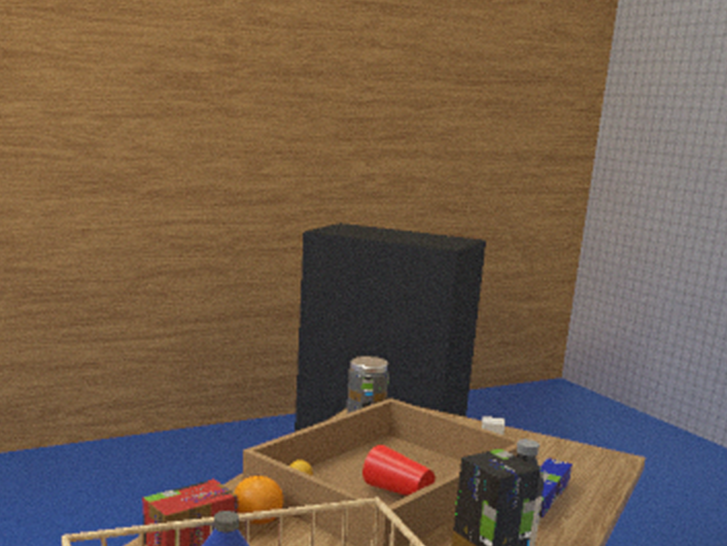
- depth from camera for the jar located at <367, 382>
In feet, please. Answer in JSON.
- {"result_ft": 5.7}
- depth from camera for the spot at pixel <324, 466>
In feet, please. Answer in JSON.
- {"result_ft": 5.0}
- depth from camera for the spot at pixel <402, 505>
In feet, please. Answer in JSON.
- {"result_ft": 4.0}
